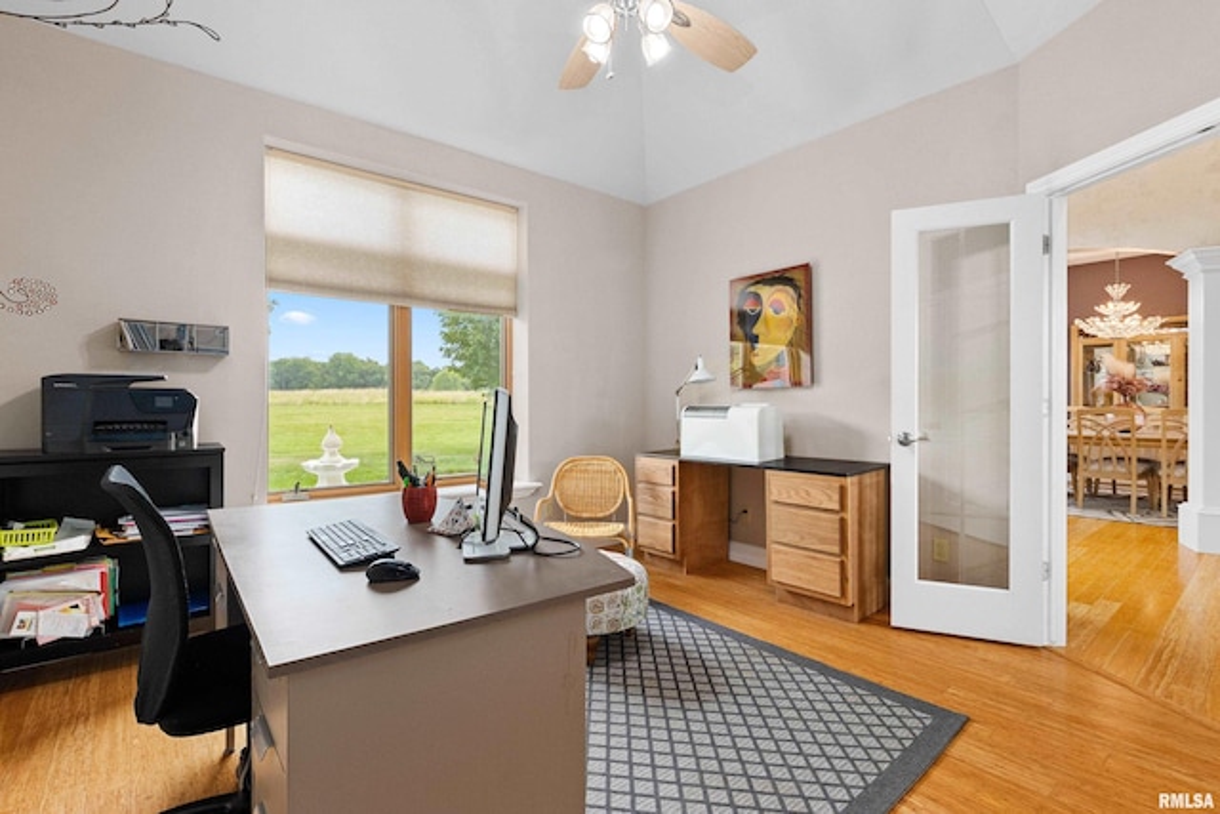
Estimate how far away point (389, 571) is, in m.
1.36
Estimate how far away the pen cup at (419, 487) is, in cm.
200.4
